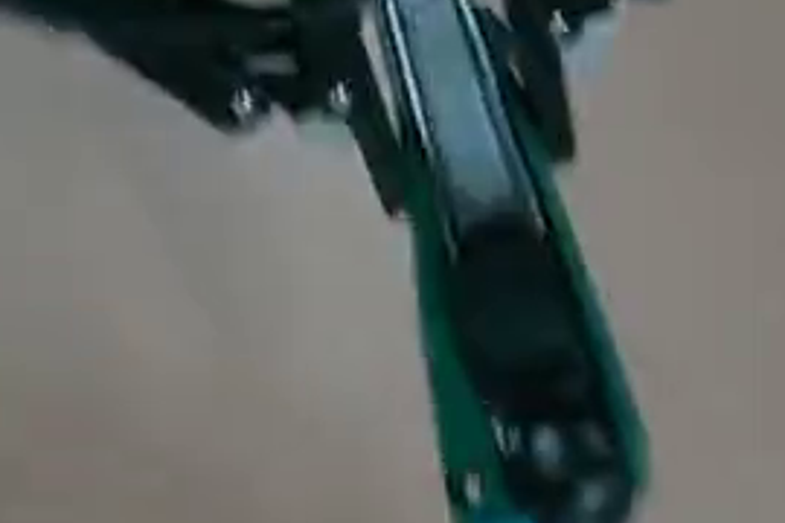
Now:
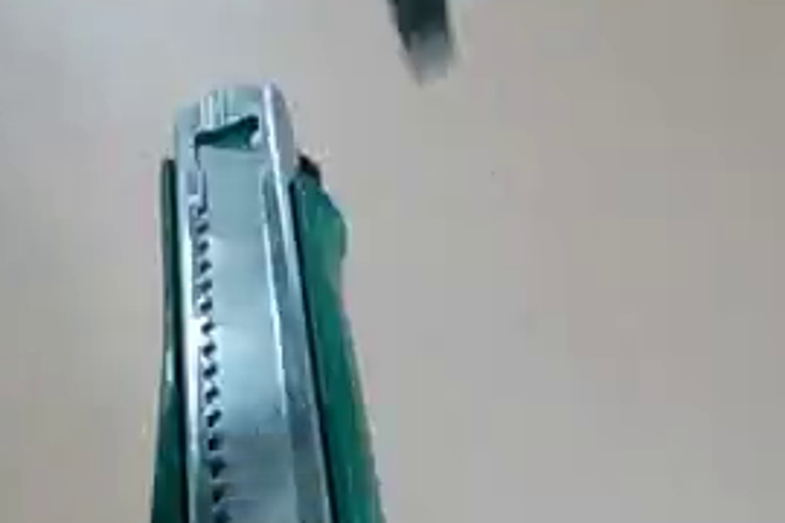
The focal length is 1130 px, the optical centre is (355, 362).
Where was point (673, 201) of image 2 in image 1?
out of view
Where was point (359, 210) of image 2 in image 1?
hidden
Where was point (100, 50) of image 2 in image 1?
hidden
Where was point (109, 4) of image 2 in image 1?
hidden
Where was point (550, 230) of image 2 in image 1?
[686, 275]
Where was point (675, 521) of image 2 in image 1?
out of view
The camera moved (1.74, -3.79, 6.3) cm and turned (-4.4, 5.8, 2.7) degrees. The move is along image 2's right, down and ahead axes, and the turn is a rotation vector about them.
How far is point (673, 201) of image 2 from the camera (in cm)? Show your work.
Same point in image 1: out of view, so can't triangulate
Depth by eye ≈ 59.5 cm
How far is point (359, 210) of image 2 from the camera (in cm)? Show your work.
Same point in image 1: hidden, so can't triangulate
Depth by eye ≈ 59.0 cm
